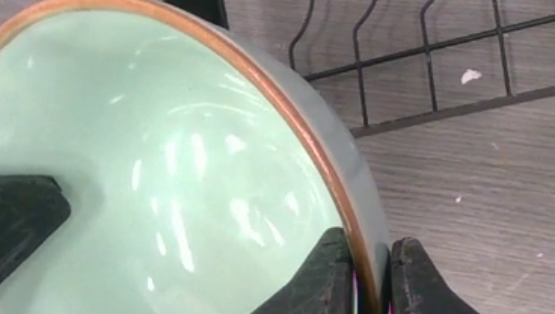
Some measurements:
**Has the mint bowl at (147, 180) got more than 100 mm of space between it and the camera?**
yes

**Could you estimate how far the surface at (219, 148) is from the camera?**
172 mm

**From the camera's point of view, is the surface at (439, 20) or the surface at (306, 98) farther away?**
the surface at (439, 20)

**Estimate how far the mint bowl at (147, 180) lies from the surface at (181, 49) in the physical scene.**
45 mm

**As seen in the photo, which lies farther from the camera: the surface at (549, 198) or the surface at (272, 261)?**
the surface at (549, 198)

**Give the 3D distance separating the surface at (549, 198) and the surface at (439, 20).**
106 mm

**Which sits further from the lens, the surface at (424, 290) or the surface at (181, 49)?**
the surface at (181, 49)

